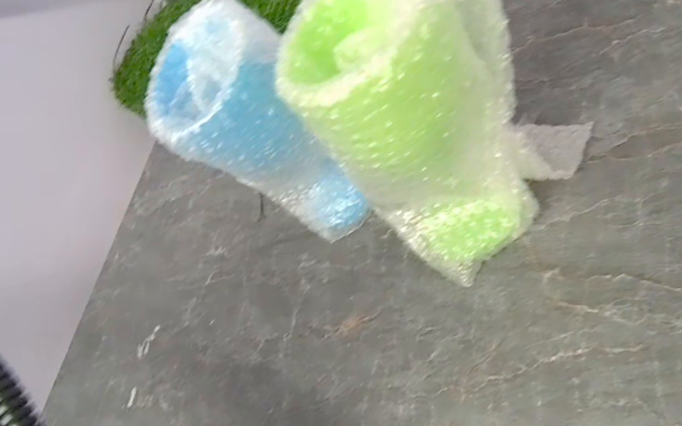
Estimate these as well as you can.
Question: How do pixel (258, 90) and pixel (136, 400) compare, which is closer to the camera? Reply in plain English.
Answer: Pixel (258, 90) is the nearer one.

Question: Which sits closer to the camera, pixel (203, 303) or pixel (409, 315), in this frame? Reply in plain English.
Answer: Closer: pixel (409, 315)

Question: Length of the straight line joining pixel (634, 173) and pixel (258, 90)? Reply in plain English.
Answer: Around 23.9 cm.

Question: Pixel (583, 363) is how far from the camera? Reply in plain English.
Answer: Close to 31.8 cm.

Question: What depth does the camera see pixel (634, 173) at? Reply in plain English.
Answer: 35.7 cm from the camera.

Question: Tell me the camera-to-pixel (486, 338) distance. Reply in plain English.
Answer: Close to 36.3 cm.

